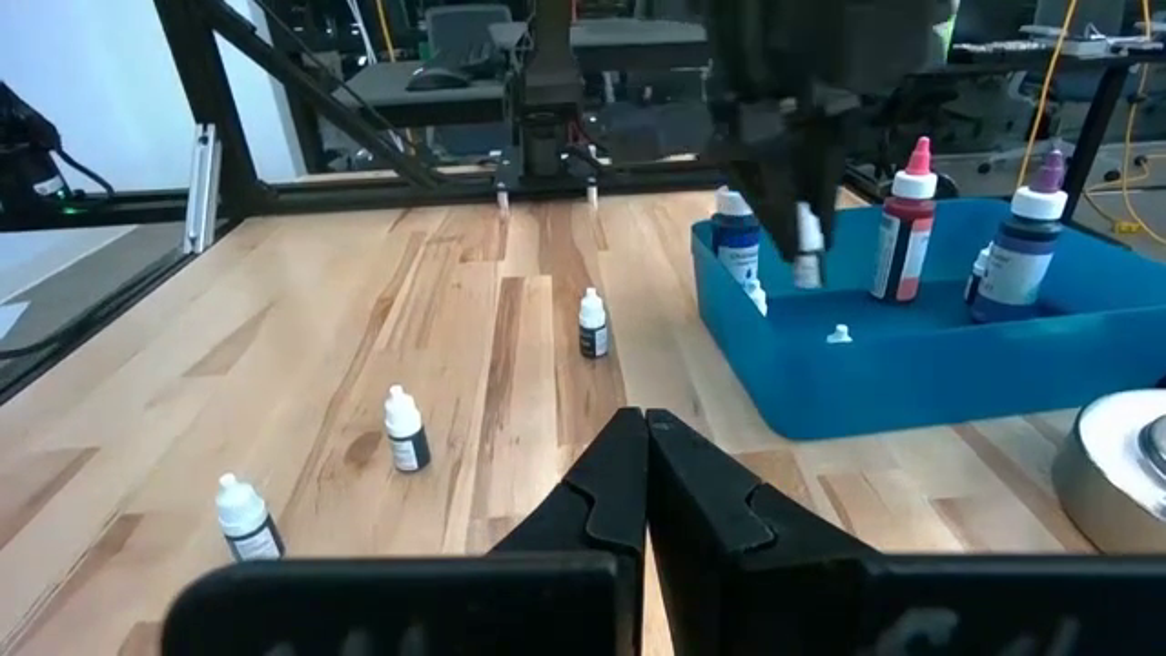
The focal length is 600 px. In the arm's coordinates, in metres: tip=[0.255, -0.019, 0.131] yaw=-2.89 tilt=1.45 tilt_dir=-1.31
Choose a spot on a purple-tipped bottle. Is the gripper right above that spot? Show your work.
Purple-tipped bottle: pixel (1026, 237)
Spot straight below the gripper: below the picture
Gap right in the picture ≈ 0.269 m
Gap up in the picture ≈ 0.276 m
Picture right, in the arm's axes = (cos(yaw), sin(yaw)) = (cos(-2.89), sin(-2.89)) = (-0.969, -0.249)
Picture up, in the arm's axes = (-sin(yaw), cos(yaw)) = (0.249, -0.969)
Move = gap right × picture right + gap up × picture up = 0.269 × (-0.969, -0.249) + 0.276 × (0.249, -0.969) = (-0.192, -0.334) m
New position = tip + move = (0.255, -0.019) + (-0.192, -0.334) = (0.063, -0.353) m
Length of the move = √((-0.192)² + (-0.334)²) = 0.385 m
Lined up (within 0.02 m)? 0.385 ≥ 0.02, so no
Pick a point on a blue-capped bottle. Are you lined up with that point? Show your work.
Blue-capped bottle: pixel (735, 221)
Spot straight below the gripper: below the picture
Gap right in the picture ≈ 0.088 m
Gap up in the picture ≈ 0.307 m
Picture right, in the arm's axes = (cos(yaw), sin(yaw)) = (cos(-2.89), sin(-2.89)) = (-0.969, -0.249)
Picture up, in the arm's axes = (-sin(yaw), cos(yaw)) = (0.249, -0.969)
Move = gap right × picture right + gap up × picture up = 0.088 × (-0.969, -0.249) + 0.307 × (0.249, -0.969) = (-0.009, -0.319) m
New position = tip + move = (0.255, -0.019) + (-0.009, -0.319) = (0.246, -0.338) m
Length of the move = √((-0.009)² + (-0.319)²) = 0.319 m
Lined up (within 0.02 m)? 0.319 ≥ 0.02, so no
